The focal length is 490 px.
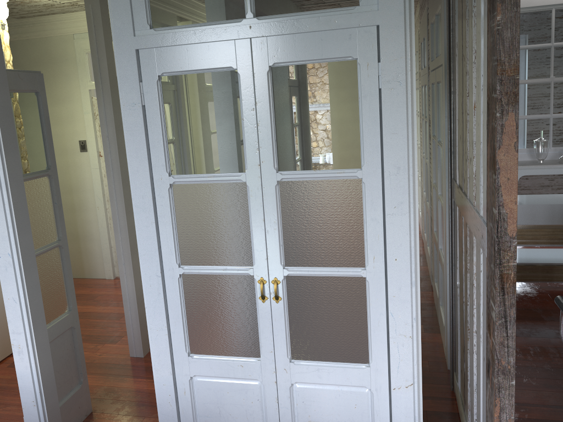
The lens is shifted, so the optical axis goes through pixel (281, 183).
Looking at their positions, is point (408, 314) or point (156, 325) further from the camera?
point (156, 325)

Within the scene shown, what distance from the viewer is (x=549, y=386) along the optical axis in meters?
3.13

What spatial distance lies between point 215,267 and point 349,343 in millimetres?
694

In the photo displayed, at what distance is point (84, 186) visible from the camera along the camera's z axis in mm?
5564

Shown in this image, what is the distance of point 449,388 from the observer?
317cm

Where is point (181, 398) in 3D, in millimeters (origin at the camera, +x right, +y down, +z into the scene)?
(-496, 1059, 2405)

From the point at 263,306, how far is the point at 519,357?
229 cm

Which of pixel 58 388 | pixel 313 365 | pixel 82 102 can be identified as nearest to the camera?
pixel 313 365

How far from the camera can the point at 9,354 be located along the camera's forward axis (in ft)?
13.1

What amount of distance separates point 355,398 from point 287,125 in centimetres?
127

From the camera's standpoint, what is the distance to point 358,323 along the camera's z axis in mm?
2146

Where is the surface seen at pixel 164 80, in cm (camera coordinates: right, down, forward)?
(-51, -45, 214)

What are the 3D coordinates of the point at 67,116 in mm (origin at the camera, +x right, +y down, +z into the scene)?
(-2393, -752, 5455)

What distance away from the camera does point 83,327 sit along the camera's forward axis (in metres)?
4.46

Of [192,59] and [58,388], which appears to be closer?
[192,59]

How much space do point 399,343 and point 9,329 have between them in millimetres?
1990

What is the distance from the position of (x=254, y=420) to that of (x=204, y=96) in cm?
155

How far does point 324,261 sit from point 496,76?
1.02m

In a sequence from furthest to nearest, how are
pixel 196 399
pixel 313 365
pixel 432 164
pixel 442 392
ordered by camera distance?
pixel 432 164 > pixel 442 392 > pixel 196 399 > pixel 313 365

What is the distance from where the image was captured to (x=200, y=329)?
2.33 metres

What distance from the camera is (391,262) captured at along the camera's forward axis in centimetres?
204

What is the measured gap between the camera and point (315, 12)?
76.5 inches

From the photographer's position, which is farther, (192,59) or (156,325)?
(156,325)
